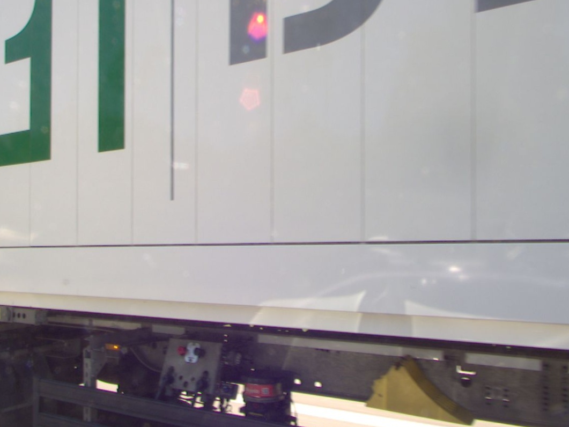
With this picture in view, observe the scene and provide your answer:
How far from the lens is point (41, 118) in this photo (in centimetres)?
299

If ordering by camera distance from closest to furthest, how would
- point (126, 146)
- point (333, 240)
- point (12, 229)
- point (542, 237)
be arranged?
1. point (542, 237)
2. point (333, 240)
3. point (126, 146)
4. point (12, 229)

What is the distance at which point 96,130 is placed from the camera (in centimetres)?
277

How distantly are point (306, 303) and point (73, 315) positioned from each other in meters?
1.46

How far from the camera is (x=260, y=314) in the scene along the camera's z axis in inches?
92.8

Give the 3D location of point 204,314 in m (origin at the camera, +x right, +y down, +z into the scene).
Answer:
(-0.38, 0.47, 2.48)

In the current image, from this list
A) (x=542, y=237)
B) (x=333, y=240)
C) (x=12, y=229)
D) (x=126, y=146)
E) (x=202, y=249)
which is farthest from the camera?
(x=12, y=229)

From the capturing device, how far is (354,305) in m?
2.13

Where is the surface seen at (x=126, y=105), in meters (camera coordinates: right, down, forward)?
(-0.82, -0.53, 2.68)

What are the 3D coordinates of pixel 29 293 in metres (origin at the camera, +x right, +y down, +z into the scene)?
(-1.49, 0.45, 2.93)

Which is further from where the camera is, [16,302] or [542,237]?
[16,302]

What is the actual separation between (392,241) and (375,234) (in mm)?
75

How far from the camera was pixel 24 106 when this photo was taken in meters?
3.03

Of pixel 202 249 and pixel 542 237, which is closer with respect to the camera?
pixel 542 237

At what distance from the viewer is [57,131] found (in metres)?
2.92

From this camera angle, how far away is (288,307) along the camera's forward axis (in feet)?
7.32

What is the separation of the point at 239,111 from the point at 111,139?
75cm

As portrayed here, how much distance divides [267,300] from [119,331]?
139 centimetres

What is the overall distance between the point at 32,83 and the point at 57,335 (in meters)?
1.46

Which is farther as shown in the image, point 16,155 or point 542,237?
point 16,155

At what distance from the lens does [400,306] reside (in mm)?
2053

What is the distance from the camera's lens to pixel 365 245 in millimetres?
2118

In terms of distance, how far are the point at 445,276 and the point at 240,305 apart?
875 mm
